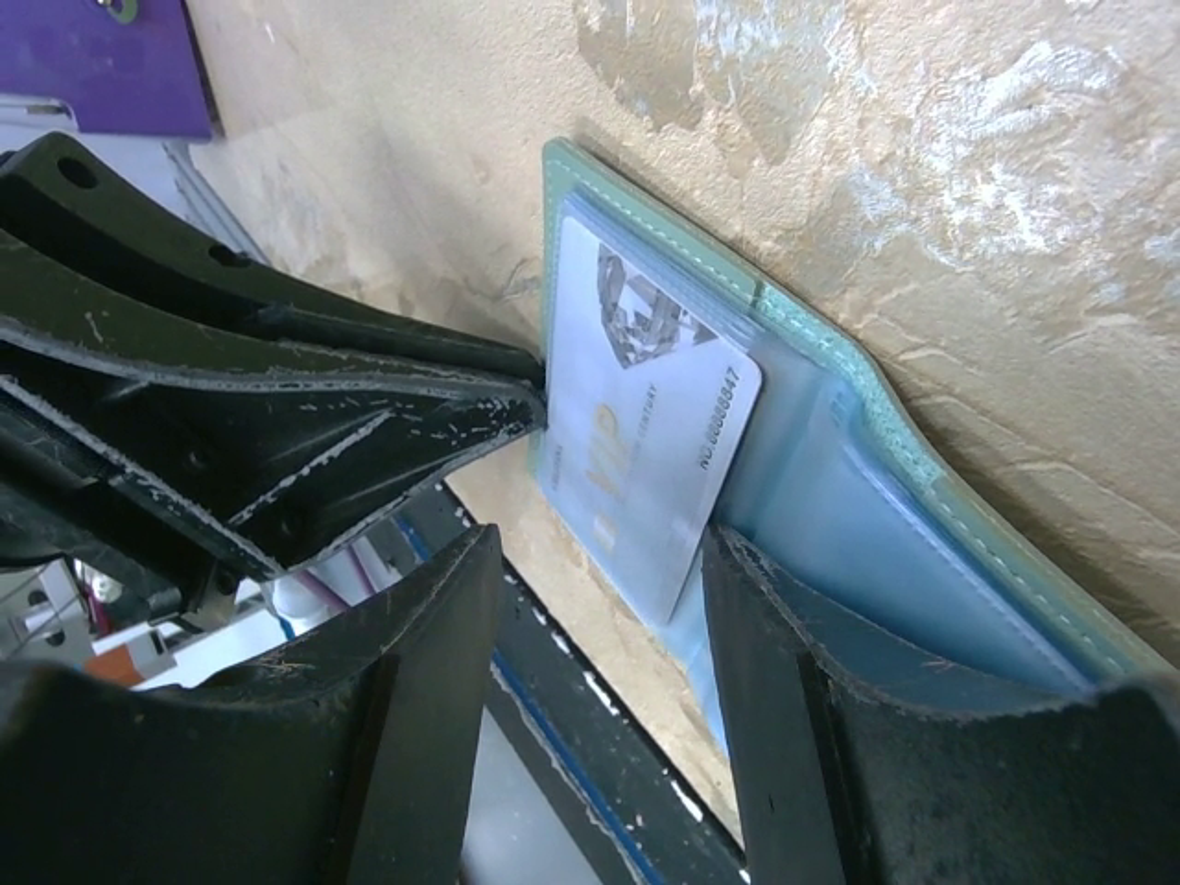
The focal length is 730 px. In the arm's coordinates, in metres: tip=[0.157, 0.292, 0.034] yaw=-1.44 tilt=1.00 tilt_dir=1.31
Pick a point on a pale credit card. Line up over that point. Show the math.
Pale credit card: at (653, 395)
Spot straight below the gripper: (657, 515)
Offset right in the picture ≈ 0.000 m
Offset up in the picture ≈ 0.029 m
Picture right, in the arm's axes = (cos(yaw), sin(yaw)) = (cos(-1.44), sin(-1.44)) = (0.130, -0.991)
Picture up, in the arm's axes = (-sin(yaw), cos(yaw)) = (0.991, 0.130)
Move = offset right × picture right + offset up × picture up = 0.000 × (0.130, -0.991) + 0.029 × (0.991, 0.130) = (0.029, 0.004) m
Target = tip + move = (0.157, 0.292) + (0.029, 0.004) = (0.186, 0.296) m
Length of the move = √(0.029² + 0.004²) = 0.029 m
Lined up before moving (within 0.02 m)? 0.029 ≥ 0.02, so no
